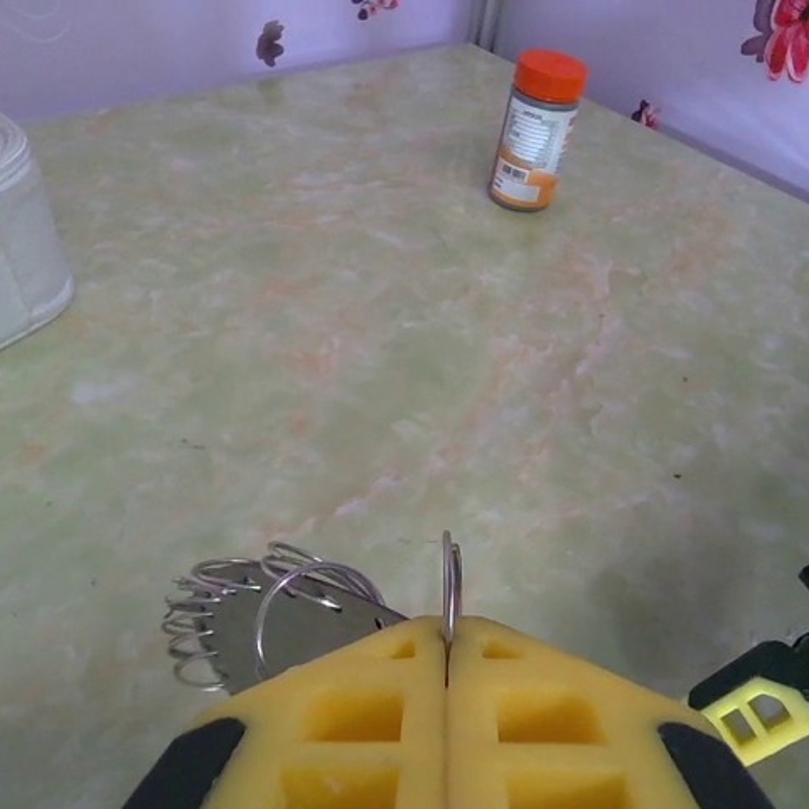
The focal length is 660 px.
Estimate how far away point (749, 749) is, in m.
0.200
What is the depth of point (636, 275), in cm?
49.7
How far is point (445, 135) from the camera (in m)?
0.621
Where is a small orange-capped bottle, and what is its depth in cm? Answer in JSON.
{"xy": [550, 80], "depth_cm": 46.5}
